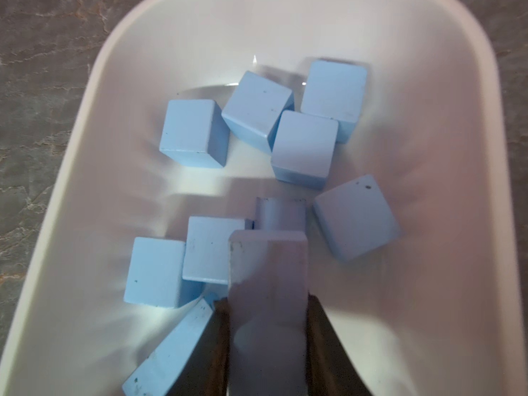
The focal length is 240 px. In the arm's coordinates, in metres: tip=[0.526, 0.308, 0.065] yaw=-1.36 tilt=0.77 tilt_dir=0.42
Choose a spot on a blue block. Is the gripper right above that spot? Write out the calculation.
Blue block: pixel (267, 264)
Spot straight below the gripper: (264, 314)
Offset right in the picture ~ 0.005 m
Offset up in the picture ~ 0.018 m
Picture right, in the arm's axes = (cos(yaw), sin(yaw)) = (cos(-1.36), sin(-1.36)) = (0.209, -0.978)
Picture up, in the arm's axes = (-sin(yaw), cos(yaw)) = (0.978, 0.209)
Move = offset right * picture right + offset up * picture up = 0.005 * (0.209, -0.978) + 0.018 * (0.978, 0.209) = (0.019, -0.001) m
Target = tip + move = (0.526, 0.308) + (0.019, -0.001) = (0.545, 0.307) m
Distance to move = sqrt(0.019**2 + (-0.001)**2) = 0.019 m
Lined up (within 0.02 m)? 0.019 < 0.02, so yes
